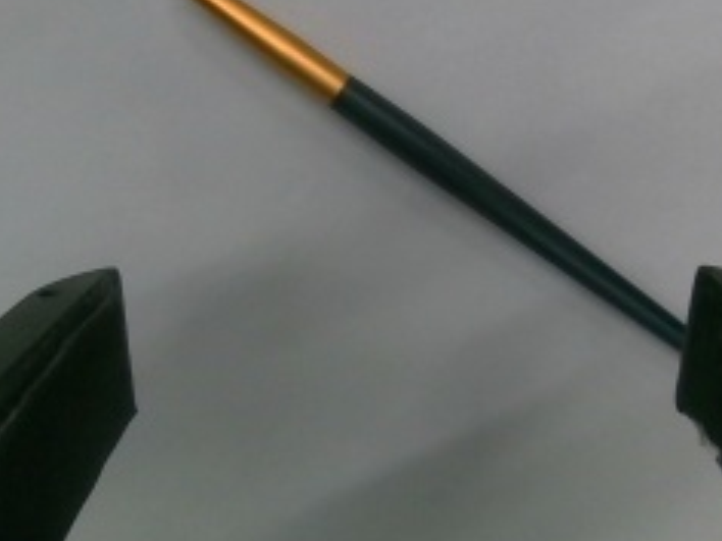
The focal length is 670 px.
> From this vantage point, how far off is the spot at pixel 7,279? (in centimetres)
12.8 cm.
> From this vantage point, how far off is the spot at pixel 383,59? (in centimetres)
13.4 cm.
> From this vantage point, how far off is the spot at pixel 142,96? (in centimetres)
12.7 cm.
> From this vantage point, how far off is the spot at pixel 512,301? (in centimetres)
14.5 cm.
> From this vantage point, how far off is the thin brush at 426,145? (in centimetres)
13.4 cm.
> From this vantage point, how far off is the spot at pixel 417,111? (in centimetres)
13.6 cm.
